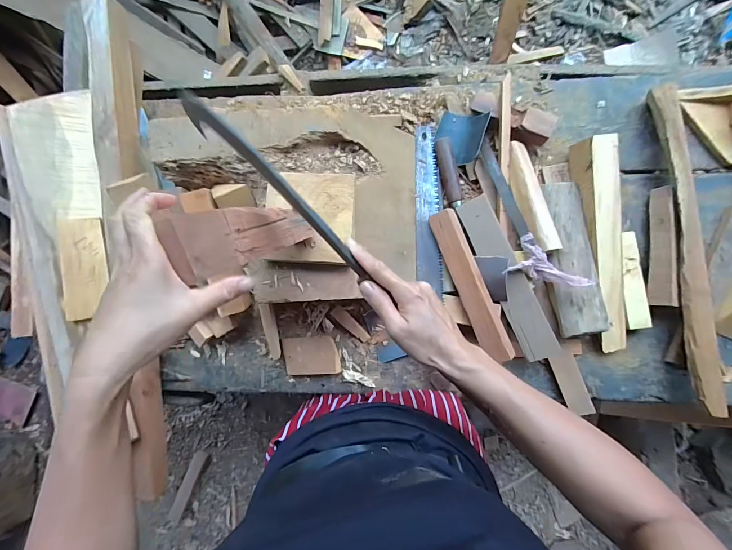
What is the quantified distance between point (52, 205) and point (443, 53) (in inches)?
50.63

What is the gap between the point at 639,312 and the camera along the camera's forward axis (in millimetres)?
627

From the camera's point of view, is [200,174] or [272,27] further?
[272,27]

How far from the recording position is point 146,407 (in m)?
0.62

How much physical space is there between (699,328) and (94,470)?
0.85m

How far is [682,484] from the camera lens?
119.9cm

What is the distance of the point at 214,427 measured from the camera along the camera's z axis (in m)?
1.35

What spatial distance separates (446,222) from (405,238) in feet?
0.27

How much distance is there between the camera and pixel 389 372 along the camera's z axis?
675 mm

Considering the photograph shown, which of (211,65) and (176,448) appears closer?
(211,65)

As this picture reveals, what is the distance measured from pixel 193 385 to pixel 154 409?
8.0 centimetres

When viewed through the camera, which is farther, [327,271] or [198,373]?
[198,373]

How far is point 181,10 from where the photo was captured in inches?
47.45

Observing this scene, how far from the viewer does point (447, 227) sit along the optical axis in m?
0.61

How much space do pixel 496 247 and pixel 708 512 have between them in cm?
145.9

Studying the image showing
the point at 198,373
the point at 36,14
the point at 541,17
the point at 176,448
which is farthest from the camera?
the point at 176,448

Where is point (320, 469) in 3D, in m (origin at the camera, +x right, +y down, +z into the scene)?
(-0.039, 0.164, 0.281)

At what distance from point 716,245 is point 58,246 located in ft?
3.94

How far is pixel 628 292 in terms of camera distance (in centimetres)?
62.5

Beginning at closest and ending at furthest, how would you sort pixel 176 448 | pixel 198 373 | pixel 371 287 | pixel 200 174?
pixel 371 287
pixel 200 174
pixel 198 373
pixel 176 448

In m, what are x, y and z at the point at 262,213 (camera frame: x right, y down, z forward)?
(-0.119, -0.070, 0.382)

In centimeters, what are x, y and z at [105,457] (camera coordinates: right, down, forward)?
(-18.0, 12.6, 22.8)

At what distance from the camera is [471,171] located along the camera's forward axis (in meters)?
0.67
